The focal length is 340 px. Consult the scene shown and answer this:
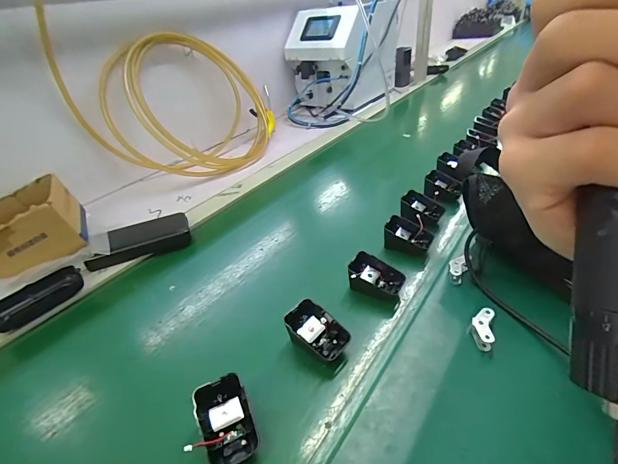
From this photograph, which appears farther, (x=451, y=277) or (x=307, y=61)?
(x=307, y=61)

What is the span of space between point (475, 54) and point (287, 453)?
192.7 centimetres

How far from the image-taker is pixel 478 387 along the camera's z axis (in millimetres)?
328

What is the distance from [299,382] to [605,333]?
285 millimetres

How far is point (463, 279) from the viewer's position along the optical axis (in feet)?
1.43

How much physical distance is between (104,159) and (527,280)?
2.666 feet

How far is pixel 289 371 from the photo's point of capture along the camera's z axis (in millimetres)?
361

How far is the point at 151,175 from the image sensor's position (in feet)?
2.58

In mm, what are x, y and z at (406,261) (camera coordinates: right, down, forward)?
(143, 43, 497)

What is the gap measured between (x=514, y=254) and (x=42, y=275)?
648 mm

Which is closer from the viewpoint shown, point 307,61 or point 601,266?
point 601,266

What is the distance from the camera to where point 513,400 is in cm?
31.7

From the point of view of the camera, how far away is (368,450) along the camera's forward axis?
28.4cm

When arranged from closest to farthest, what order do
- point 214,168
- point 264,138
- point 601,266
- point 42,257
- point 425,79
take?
point 601,266 → point 42,257 → point 214,168 → point 264,138 → point 425,79

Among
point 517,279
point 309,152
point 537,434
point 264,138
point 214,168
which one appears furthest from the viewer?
point 264,138

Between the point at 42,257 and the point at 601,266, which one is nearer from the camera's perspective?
the point at 601,266

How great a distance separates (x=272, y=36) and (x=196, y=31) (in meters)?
0.30

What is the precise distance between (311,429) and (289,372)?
6.3 centimetres

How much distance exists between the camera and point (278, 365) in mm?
370

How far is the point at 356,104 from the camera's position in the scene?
1094 millimetres

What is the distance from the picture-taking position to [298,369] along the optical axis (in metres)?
0.36

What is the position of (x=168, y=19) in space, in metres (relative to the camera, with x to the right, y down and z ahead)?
(-0.347, -0.524, 0.836)

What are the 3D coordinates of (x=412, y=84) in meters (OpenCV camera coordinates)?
(0.398, -0.569, 1.309)
